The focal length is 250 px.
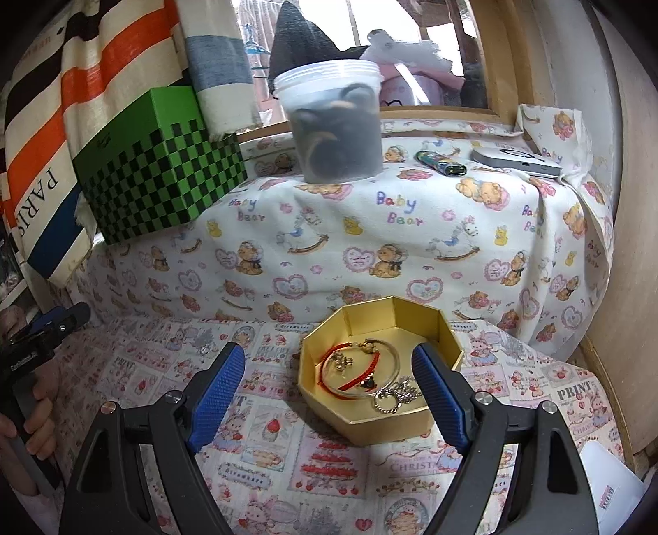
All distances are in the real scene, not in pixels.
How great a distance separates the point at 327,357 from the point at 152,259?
244 millimetres

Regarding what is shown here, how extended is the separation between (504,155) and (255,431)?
13.33 inches

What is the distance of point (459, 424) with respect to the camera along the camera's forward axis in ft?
0.20

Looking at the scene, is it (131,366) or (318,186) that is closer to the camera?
(318,186)

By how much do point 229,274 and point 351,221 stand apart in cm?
14.4

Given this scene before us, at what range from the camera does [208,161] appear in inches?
8.54

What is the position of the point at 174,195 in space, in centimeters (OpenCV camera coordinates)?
(-13.7, -7.2, 18.4)

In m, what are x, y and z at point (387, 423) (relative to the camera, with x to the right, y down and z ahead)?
(0.035, 0.088, 0.131)

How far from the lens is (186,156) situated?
7.25 inches

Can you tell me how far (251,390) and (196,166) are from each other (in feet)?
0.71

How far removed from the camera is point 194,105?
0.589 feet

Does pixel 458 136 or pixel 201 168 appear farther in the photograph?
pixel 458 136

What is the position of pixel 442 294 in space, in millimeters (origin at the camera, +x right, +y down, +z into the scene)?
(112, 17, 231)

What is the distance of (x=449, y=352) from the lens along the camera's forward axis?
0.18 meters

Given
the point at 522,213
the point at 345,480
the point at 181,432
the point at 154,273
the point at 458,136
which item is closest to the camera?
the point at 181,432

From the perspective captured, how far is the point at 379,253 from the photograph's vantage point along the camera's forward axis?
0.22 m

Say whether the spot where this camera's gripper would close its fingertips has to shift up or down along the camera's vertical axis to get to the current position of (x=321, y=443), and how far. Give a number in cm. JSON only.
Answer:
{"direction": "down", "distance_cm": 8.7}

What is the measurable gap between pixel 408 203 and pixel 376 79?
4.38 inches

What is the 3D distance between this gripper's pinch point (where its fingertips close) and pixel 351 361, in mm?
94

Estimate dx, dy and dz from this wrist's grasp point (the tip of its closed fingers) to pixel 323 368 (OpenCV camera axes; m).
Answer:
(-0.007, 0.045, 0.085)

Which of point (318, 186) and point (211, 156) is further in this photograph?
point (211, 156)

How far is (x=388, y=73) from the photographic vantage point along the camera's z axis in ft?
0.88

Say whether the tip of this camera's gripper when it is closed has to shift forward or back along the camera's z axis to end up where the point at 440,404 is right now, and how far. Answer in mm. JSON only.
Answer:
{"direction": "back", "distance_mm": 54}

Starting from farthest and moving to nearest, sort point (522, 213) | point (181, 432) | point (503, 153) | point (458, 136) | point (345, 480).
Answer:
point (458, 136), point (503, 153), point (522, 213), point (345, 480), point (181, 432)

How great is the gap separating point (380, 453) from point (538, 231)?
0.23 m

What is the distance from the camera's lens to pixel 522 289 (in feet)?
0.68

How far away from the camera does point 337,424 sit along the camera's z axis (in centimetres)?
15.0
